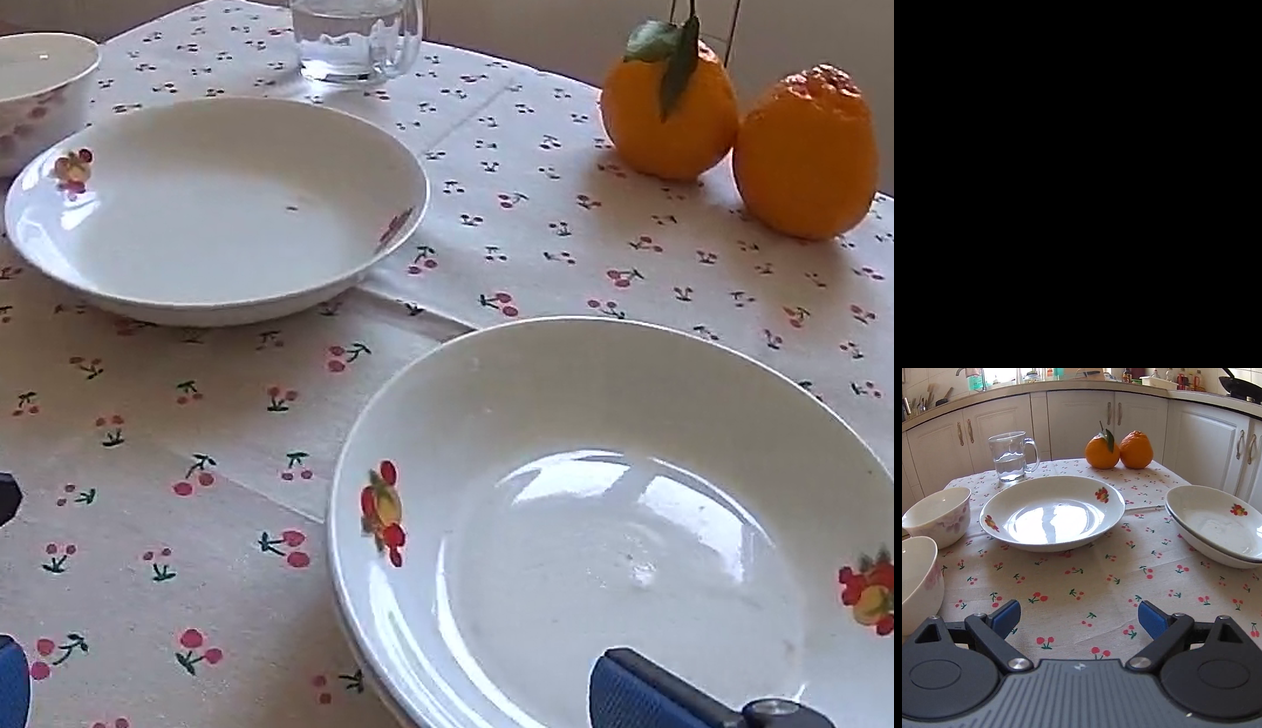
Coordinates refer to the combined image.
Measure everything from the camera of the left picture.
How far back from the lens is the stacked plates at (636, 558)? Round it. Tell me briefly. Along the camera's viewing axis, the stacked plates at (636, 558) is 25 cm out.
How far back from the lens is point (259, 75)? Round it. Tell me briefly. Along the camera's viewing axis, point (259, 75) is 52 cm out.
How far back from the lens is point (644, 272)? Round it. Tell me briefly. Along the camera's viewing axis, point (644, 272) is 39 cm out.
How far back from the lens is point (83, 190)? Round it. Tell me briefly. Along the camera's viewing axis, point (83, 190) is 38 cm out.
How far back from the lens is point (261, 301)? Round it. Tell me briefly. Along the camera's viewing axis, point (261, 301) is 29 cm out.
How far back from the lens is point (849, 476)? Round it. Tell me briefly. Along the camera's viewing axis, point (849, 476) is 26 cm out.
